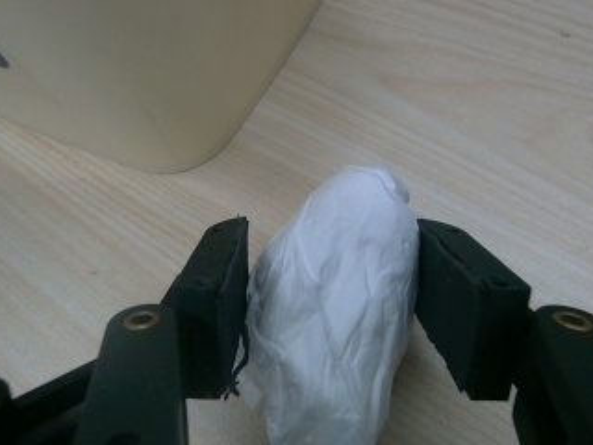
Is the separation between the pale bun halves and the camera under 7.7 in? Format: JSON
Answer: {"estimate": null}
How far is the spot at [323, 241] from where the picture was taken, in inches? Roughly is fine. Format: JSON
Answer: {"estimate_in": 3}
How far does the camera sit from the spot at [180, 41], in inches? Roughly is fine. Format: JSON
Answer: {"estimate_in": 4}
